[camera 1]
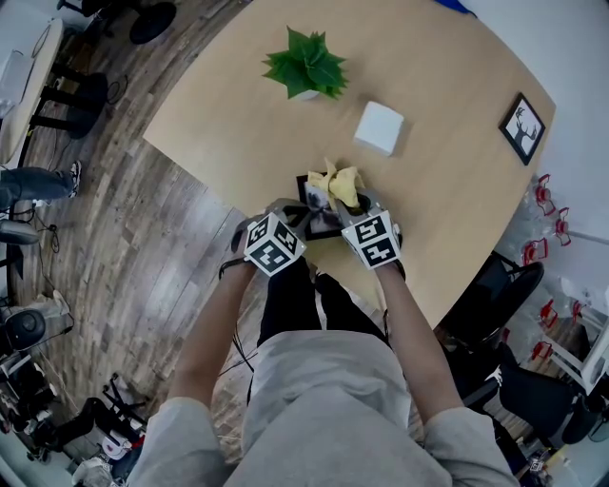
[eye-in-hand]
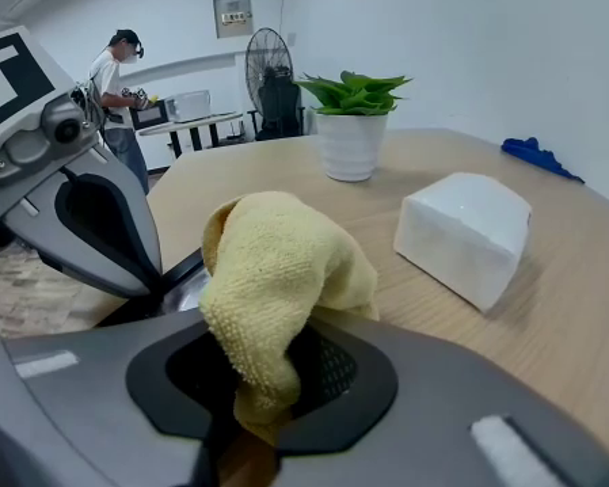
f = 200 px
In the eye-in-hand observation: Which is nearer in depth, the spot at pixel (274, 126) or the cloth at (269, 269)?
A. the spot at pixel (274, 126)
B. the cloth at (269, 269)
B
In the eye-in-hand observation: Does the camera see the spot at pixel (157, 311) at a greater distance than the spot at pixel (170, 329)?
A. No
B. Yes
B
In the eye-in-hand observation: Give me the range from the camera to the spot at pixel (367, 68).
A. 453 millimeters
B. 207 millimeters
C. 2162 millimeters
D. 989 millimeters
D
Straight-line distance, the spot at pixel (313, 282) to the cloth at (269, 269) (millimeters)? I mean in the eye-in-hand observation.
17 millimeters
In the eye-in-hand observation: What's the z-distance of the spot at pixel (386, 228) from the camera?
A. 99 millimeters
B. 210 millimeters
B
